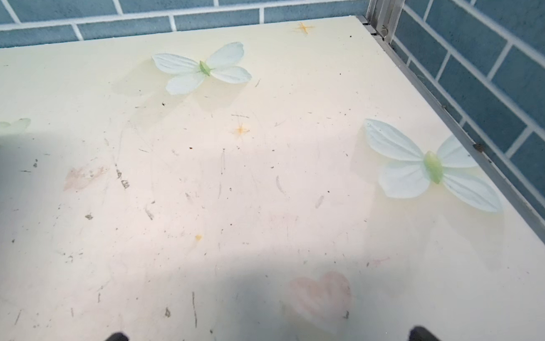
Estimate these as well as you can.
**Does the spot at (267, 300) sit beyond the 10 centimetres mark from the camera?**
yes

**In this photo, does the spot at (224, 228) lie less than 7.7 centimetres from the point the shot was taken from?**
no

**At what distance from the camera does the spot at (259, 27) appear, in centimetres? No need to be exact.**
Looks like 37 centimetres.

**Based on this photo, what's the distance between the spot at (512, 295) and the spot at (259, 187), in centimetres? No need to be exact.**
17 centimetres

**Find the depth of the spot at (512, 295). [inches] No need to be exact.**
7 inches.

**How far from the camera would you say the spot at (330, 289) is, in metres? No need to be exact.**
The depth is 0.17 metres.

